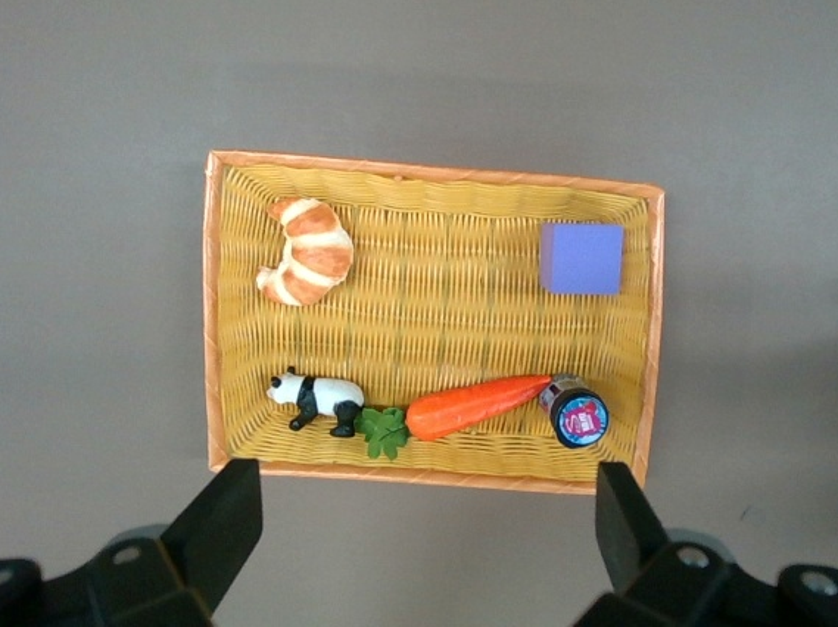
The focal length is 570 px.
The basket less wide than 0.2 m? -> no
Find the distance between the croissant seen at (x=317, y=250) and the basket seen at (x=441, y=306). [m] -> 0.131
Length of the basket, in m? -> 0.397
depth from camera for the croissant
[m] -> 0.498
